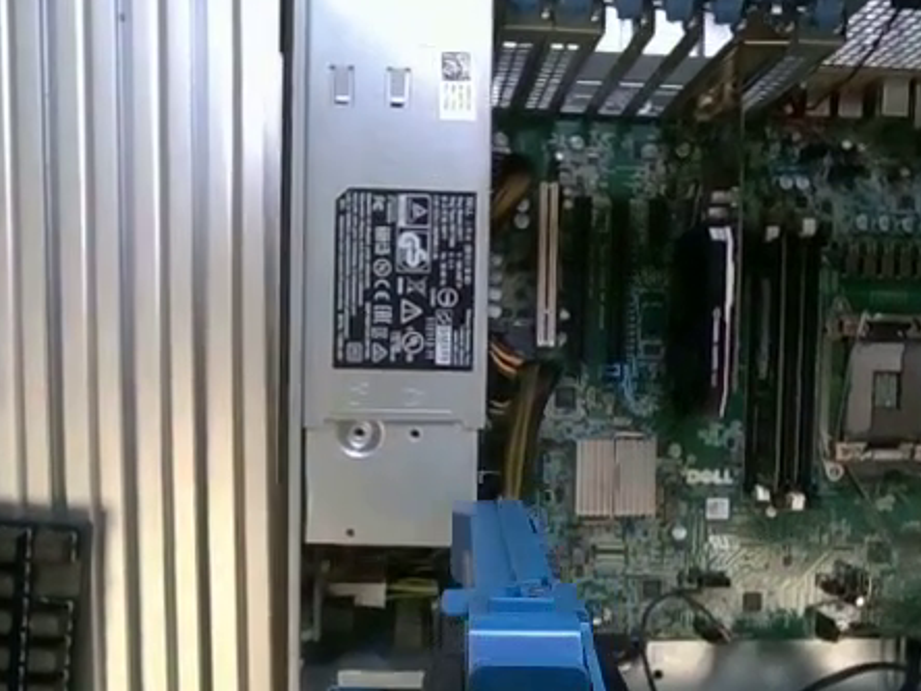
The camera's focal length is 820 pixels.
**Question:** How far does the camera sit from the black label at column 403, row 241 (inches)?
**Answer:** 11.5 inches.

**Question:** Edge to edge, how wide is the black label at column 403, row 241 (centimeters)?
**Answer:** Roughly 4.9 centimeters.

